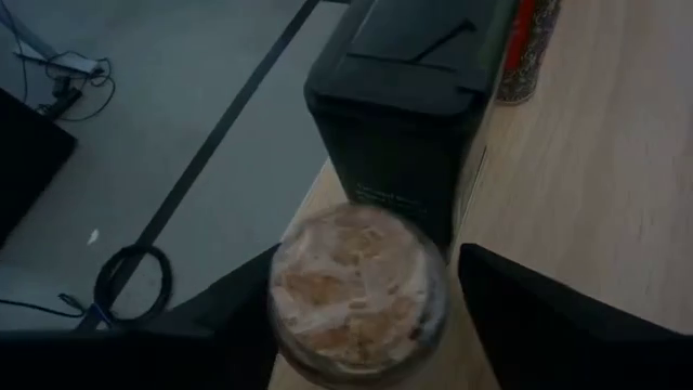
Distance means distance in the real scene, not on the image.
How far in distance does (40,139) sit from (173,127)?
0.521 metres

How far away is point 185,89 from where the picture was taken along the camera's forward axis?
159.7 centimetres

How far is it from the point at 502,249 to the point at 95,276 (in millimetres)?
1489

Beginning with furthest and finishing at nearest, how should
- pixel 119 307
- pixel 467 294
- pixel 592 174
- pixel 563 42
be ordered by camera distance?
pixel 119 307 > pixel 563 42 > pixel 592 174 > pixel 467 294

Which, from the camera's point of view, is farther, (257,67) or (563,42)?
(257,67)

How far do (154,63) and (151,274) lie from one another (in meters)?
1.120

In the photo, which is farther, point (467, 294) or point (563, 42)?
point (563, 42)

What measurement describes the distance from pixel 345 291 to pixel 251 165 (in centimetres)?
131.6

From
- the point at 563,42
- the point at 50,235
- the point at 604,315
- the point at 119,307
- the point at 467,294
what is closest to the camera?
the point at 604,315

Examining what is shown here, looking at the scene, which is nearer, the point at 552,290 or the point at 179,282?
the point at 552,290

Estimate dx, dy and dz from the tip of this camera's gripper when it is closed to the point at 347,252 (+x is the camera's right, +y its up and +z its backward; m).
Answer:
(-0.011, 0.007, 0.033)

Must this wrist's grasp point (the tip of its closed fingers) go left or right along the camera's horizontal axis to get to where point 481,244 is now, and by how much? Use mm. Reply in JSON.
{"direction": "right", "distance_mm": 35}

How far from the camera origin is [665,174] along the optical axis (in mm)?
116

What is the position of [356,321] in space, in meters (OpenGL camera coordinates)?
(0.002, -0.025, -0.070)

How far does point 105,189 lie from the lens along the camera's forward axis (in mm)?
1414

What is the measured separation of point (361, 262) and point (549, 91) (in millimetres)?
115

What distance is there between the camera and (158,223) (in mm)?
1285

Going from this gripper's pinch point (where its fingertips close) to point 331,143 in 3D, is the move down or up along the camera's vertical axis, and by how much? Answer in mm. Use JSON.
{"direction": "up", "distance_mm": 30}

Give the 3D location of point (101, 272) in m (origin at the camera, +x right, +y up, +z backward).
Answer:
(-0.880, -0.263, -1.233)

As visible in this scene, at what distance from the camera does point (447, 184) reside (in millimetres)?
70

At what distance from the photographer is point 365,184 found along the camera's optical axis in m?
0.084

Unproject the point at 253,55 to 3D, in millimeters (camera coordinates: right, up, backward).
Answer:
(-438, 657, -1607)

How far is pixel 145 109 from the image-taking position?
5.199 feet

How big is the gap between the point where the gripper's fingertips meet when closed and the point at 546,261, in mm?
54

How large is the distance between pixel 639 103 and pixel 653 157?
0.023m

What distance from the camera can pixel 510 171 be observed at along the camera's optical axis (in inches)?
5.03

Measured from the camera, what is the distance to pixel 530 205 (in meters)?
0.121
